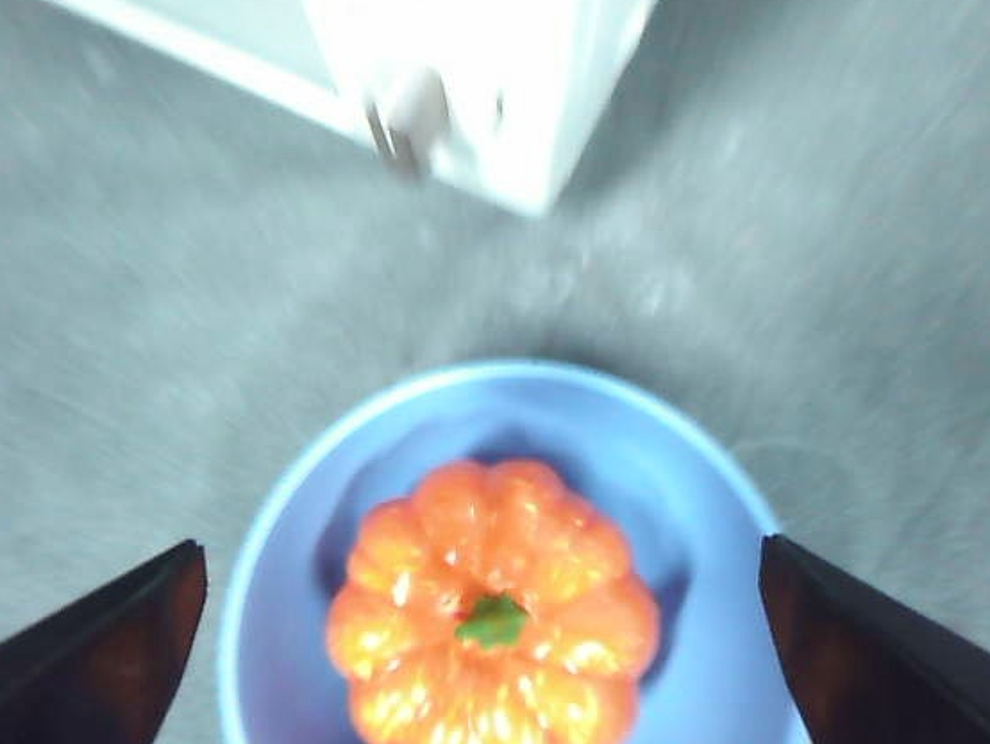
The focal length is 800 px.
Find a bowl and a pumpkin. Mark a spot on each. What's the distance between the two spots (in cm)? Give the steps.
Bowl: pixel (299, 517), depth ≈ 20.4 cm
Pumpkin: pixel (495, 632), depth ≈ 18.3 cm
Offset in the image plane ≈ 5.4 cm
Depth offset = 20.4 − 18.3 = 2.1 cm
Total distance = √(offset in the image plane² + depth offset²) = √(5.4² + 2.1²) = 5.8 cm
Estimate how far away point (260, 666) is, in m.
0.19
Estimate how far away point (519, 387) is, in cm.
20.9
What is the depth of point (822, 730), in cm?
10.4
